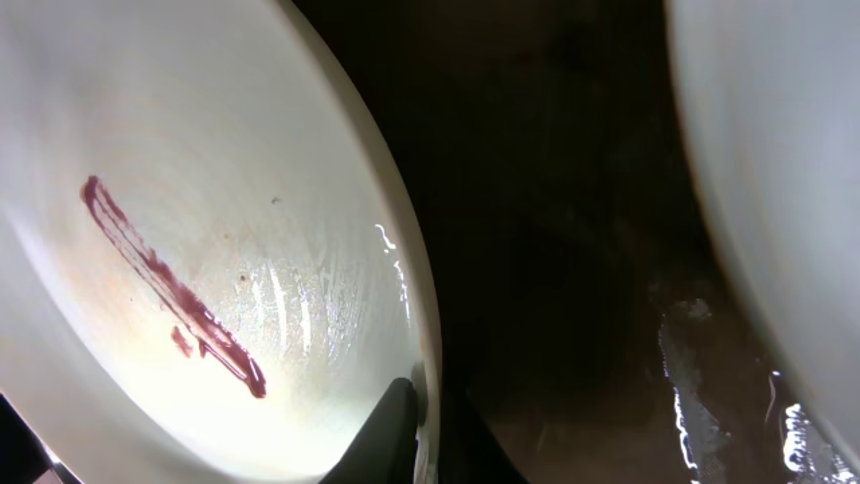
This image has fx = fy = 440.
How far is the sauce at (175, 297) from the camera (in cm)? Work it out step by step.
Physical size ≈ 8.3 cm
Edge pixels: (82, 189), (261, 397)
Size in the image = √((261 - 82)² + (397 - 189)²) = 274 px
Distance = focal length · physical size / size in the image = 440 · 8.3 / 274 = 13.3 cm
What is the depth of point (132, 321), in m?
0.146
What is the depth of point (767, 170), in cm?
5.9
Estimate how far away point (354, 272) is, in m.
0.096
